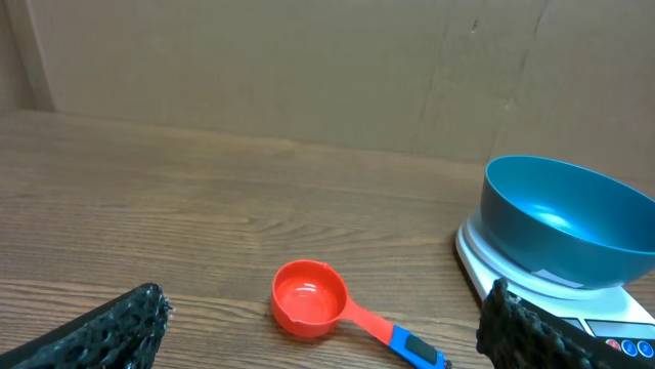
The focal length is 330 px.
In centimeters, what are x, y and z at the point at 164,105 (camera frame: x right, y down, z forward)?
(-29.1, -14.2, 58.5)

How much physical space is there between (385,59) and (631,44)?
1.295 feet

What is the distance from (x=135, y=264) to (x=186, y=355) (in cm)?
11.7

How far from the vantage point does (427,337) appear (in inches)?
11.15

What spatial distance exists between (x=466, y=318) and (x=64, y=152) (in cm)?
57.4

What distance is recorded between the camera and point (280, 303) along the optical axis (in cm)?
28.4

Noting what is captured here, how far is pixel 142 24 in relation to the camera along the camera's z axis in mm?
521

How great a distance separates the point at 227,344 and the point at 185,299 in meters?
0.06

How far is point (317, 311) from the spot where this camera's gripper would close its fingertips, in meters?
0.20

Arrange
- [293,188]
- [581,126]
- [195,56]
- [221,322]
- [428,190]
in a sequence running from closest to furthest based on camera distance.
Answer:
[221,322] → [293,188] → [428,190] → [195,56] → [581,126]

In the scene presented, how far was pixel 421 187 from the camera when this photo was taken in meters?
0.52

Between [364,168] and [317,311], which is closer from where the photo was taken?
[317,311]

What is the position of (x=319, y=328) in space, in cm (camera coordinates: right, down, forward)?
(-0.7, 11.0, 25.5)

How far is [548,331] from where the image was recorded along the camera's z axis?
69 millimetres

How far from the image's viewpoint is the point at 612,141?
611 mm

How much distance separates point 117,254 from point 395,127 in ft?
1.52

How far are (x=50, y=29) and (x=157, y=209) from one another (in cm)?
39.0

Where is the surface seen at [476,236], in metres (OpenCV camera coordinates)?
(0.158, 0.054, 0.354)

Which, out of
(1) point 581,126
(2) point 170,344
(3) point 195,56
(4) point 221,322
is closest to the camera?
(2) point 170,344

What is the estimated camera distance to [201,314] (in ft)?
0.91

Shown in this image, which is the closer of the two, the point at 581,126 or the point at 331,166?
the point at 331,166

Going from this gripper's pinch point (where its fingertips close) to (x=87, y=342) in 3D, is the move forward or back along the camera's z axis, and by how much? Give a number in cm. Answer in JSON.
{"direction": "back", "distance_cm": 3.0}

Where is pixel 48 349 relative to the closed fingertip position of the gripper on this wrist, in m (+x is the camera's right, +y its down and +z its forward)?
(-0.049, -0.005, -0.037)

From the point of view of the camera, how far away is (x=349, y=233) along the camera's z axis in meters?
0.40

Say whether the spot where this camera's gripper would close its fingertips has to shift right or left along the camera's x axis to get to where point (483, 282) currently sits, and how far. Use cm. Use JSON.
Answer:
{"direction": "right", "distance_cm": 15.1}

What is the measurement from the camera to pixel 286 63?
0.55m

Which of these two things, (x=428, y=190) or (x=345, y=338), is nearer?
(x=345, y=338)
